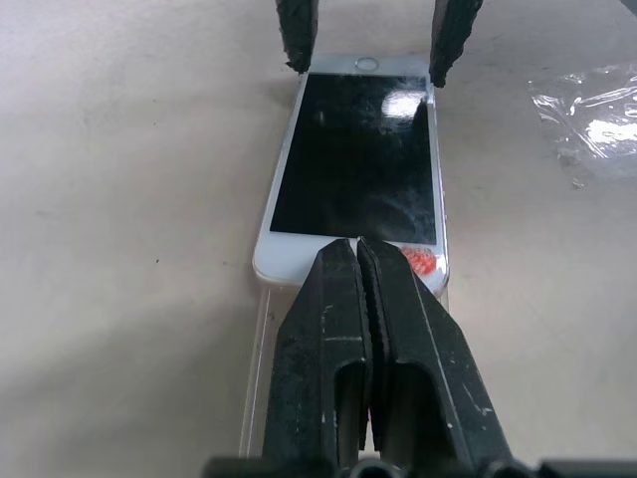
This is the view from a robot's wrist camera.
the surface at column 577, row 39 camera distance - 0.166 metres
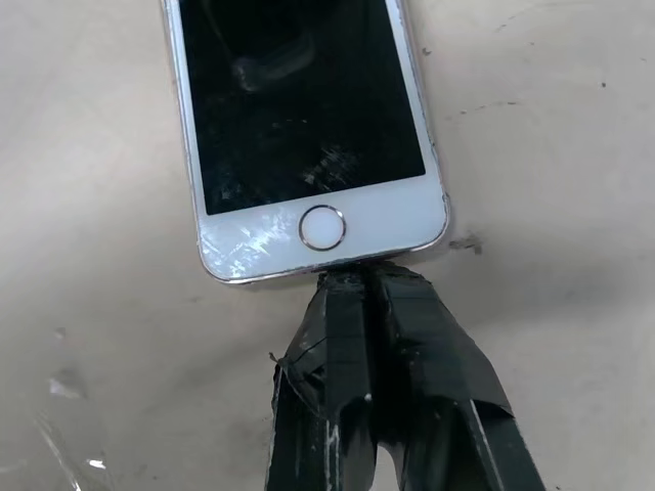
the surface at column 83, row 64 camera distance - 0.106 metres
